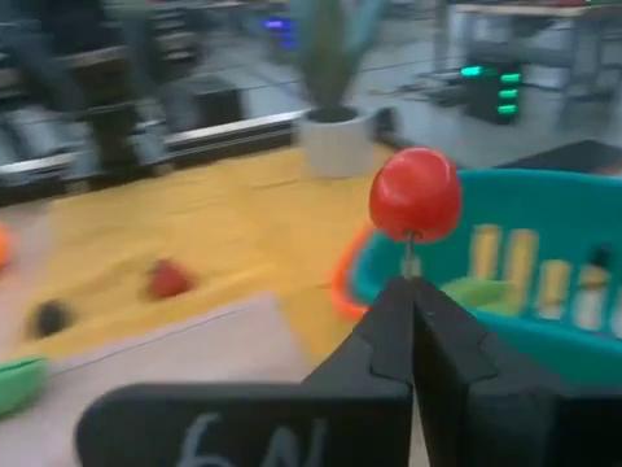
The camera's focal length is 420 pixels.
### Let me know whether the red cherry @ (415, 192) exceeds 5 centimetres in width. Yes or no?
no

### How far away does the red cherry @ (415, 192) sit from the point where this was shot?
Close to 107 millimetres.

